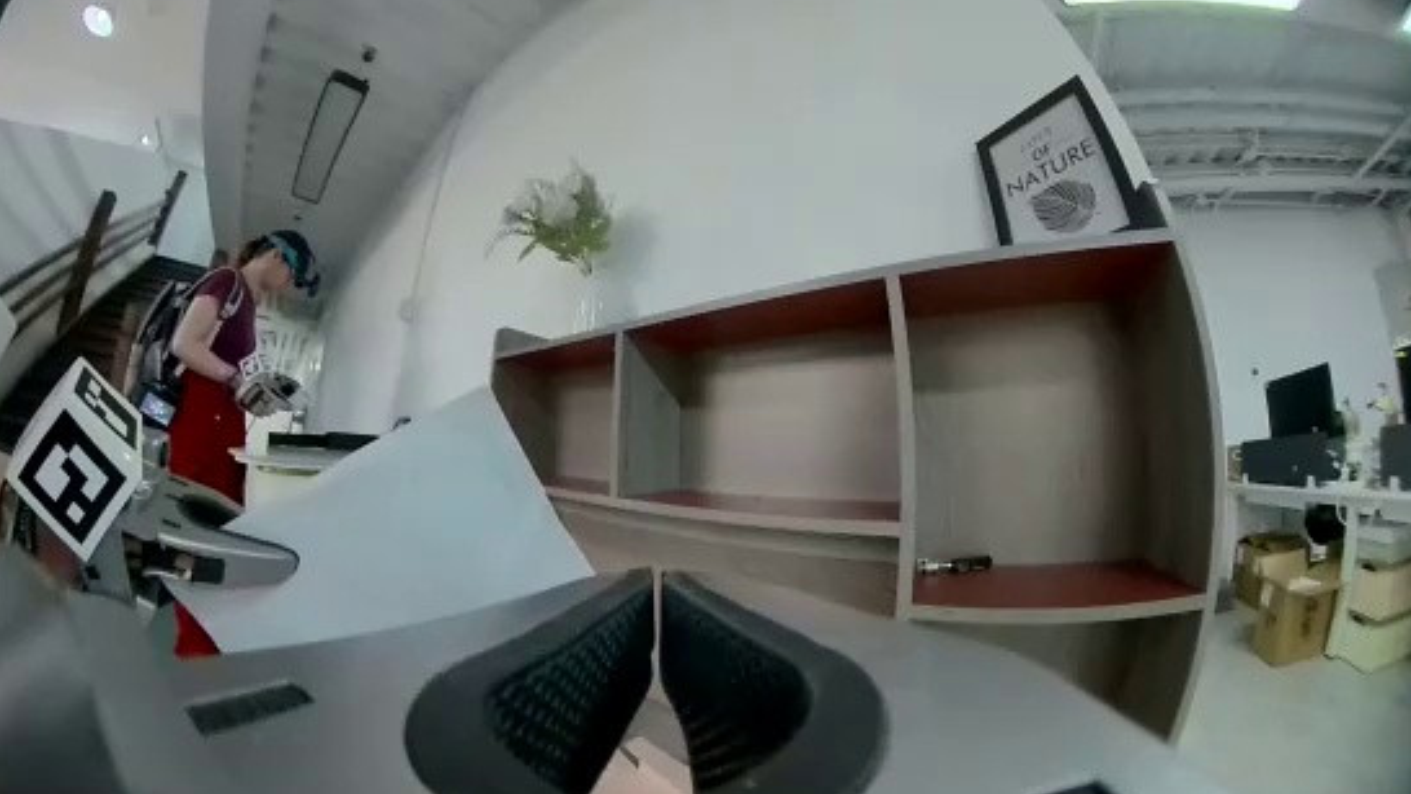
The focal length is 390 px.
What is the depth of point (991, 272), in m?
0.299
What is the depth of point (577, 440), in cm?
73.5
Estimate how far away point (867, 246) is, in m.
0.479
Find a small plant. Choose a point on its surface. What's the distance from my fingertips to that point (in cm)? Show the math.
Where the fingertips would meet: pixel (626, 556), depth ≈ 10.7 cm
Small plant: pixel (564, 218), depth ≈ 66.2 cm
Forward = object depth - fingertip depth = 66.2 - 10.7 = 55.5 cm
Right of the fingertips ≈ -14.7 cm
Down from the fingertips ≈ -32.8 cm
Total distance = sqrt(forward^2 + right^2 + down^2) = sqrt(55.5^2 + (-14.7)^2 + (-32.8)^2) = 66.1 cm
